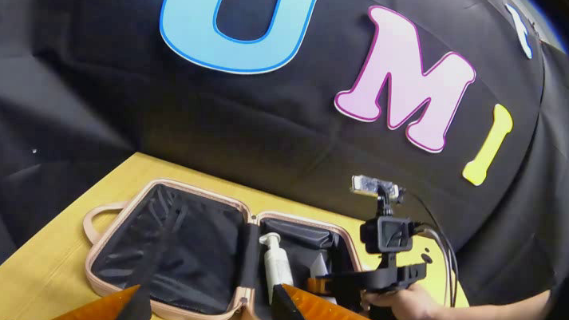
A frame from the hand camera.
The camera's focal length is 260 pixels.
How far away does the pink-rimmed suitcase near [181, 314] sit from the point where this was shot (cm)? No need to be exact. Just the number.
27
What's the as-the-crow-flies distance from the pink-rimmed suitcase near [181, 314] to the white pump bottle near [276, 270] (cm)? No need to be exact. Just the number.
19
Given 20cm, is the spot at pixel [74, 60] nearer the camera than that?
nope
